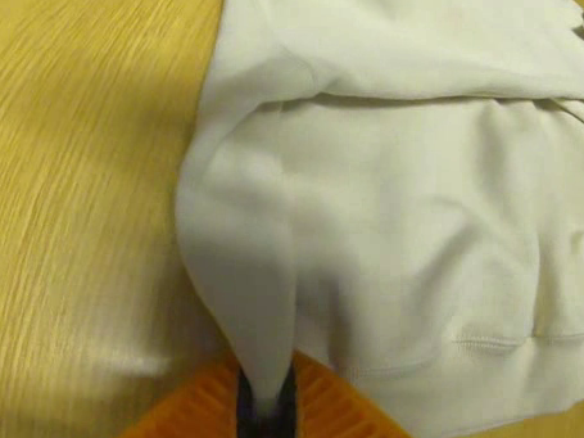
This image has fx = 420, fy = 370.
I want the one farther from the camera, the surface at 30,193 or the surface at 354,84. Answer in a sentence.

The farther one is the surface at 354,84.

nearer the camera? the surface at 300,132 or the surface at 75,227
Tell me briefly.

the surface at 75,227

Estimate the camera's range to the surface at 571,93. [cm] Tell me briefly.

24.6 cm or so.

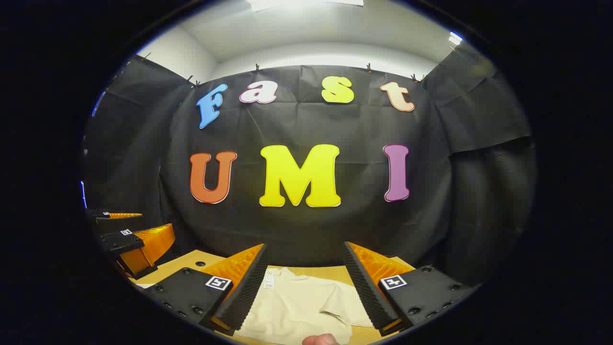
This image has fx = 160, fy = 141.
nearer the camera? the surface at 203,93 or the surface at 417,191
Tell me briefly.

the surface at 417,191

Estimate the camera's range to the surface at 191,138. [cm] Tell me briefly.

69.8 cm or so.

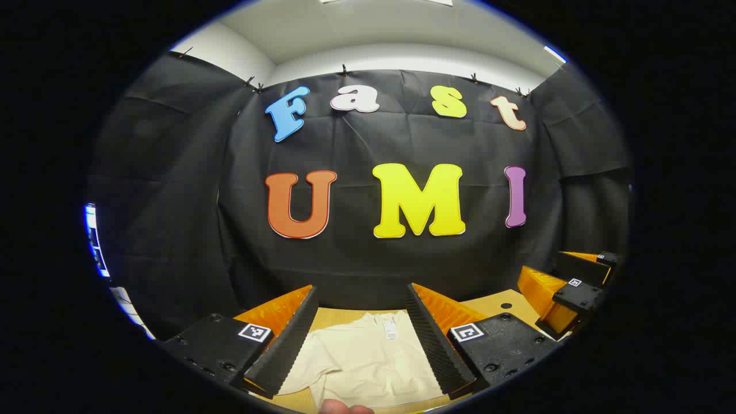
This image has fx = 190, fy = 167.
nearer the camera? the surface at 357,83 or the light wooden table @ 494,305
Tell me briefly.

the light wooden table @ 494,305

Estimate the camera's range to the surface at 341,251. [cm] Tell me briefly.

64.1 cm or so.

